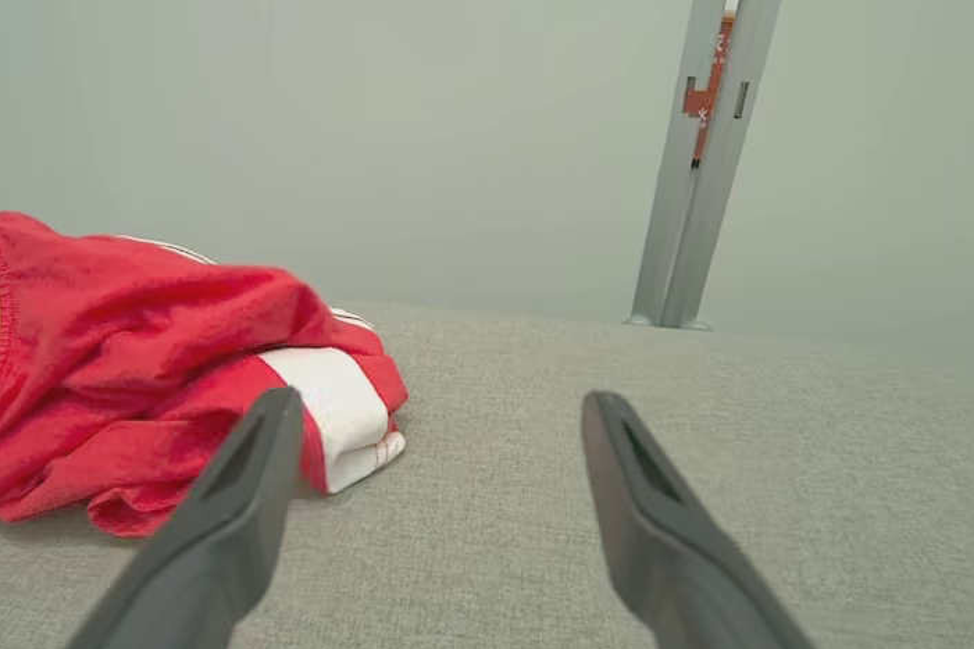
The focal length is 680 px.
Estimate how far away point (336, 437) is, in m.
0.28
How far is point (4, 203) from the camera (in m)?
0.81
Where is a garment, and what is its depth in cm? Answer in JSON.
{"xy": [88, 371], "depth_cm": 28.0}
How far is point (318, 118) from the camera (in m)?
0.72
